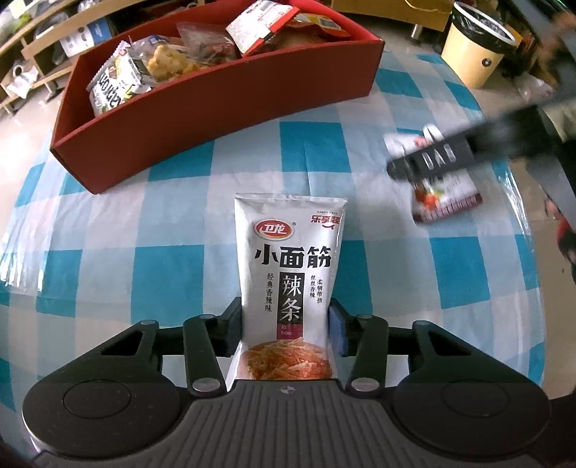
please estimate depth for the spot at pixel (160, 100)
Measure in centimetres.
14.7 cm
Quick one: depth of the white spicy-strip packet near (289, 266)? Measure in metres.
0.145 m
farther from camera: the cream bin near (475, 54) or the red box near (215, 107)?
The cream bin
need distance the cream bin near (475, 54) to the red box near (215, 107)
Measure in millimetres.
930 mm
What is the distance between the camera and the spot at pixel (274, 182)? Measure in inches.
7.7 in
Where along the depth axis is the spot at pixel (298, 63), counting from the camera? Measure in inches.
6.6 in
